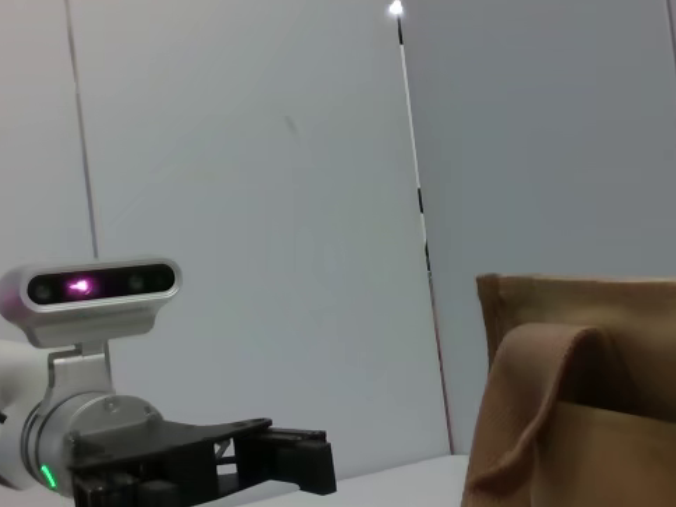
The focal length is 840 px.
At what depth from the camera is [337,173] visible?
104.4cm

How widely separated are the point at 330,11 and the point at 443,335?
1.423 ft

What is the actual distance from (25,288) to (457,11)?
69.5 cm

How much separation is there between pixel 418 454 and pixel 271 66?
1.690ft

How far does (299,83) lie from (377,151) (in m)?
0.132

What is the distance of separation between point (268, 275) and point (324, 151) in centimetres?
17.1

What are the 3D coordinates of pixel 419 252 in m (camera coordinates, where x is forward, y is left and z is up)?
(1.090, -0.106, 0.002)

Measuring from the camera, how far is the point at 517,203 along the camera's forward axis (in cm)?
93.4

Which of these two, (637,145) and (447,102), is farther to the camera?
(447,102)

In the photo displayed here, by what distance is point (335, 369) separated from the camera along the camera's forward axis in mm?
1027

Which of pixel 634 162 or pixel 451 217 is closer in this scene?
pixel 634 162

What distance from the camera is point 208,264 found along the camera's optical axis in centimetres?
95.8

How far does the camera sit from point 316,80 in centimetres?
104.0

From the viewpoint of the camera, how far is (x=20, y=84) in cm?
87.4

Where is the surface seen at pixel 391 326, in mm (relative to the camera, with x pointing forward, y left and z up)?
(1065, -68, -92)

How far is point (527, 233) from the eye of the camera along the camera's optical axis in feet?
3.031

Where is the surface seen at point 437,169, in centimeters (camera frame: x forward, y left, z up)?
(106.2, -12.6, 10.6)

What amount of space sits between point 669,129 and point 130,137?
54.6 centimetres

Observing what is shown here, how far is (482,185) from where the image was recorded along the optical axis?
0.984 m

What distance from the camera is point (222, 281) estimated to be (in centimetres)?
96.6
